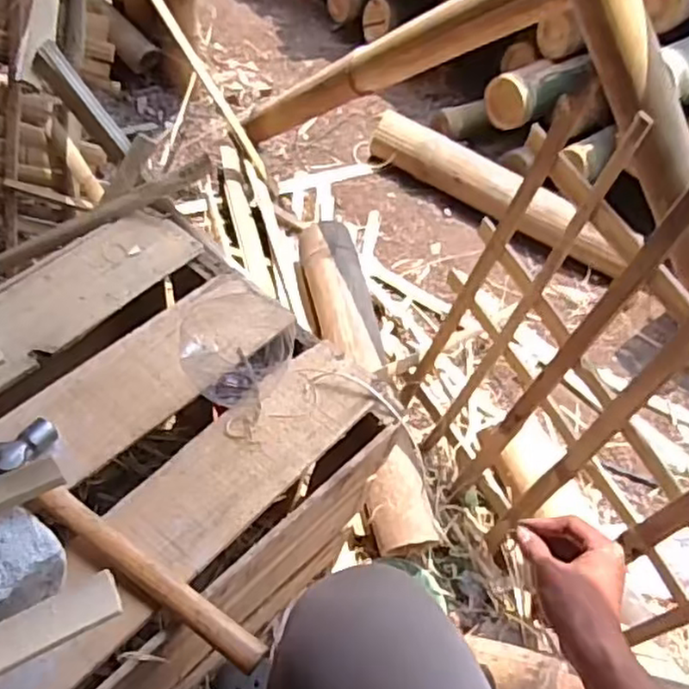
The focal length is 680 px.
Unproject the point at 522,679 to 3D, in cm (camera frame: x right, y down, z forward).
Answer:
(19.6, 37.7, 72.1)

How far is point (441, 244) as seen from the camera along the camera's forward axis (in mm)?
1318

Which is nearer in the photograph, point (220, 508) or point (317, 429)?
point (220, 508)

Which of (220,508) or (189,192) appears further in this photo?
(189,192)

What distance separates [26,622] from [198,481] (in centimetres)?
21.0

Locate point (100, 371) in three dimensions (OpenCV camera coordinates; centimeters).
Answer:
(-22.5, 2.9, 60.0)

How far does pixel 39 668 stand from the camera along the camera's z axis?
420mm

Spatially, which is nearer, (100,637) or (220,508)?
(100,637)

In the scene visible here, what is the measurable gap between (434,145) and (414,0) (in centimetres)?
36.0

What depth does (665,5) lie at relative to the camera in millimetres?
1180

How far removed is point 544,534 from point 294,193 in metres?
0.857

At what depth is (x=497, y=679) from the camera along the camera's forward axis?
28.70 inches

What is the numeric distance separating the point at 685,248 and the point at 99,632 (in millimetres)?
600

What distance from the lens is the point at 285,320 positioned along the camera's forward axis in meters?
0.679

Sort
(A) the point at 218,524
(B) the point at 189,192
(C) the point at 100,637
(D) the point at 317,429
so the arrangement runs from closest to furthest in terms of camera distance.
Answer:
(C) the point at 100,637
(A) the point at 218,524
(D) the point at 317,429
(B) the point at 189,192

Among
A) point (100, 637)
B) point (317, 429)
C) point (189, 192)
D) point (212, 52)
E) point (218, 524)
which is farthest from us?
point (212, 52)

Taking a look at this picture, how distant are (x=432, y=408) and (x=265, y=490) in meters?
0.499

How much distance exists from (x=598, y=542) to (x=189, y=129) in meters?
1.108

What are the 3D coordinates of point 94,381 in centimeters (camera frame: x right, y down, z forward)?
(-22.8, 3.8, 59.2)

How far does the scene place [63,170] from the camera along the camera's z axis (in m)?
1.044

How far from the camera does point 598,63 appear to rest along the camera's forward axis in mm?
656

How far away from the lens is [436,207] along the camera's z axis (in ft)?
4.519

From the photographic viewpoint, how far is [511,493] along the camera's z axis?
3.032ft
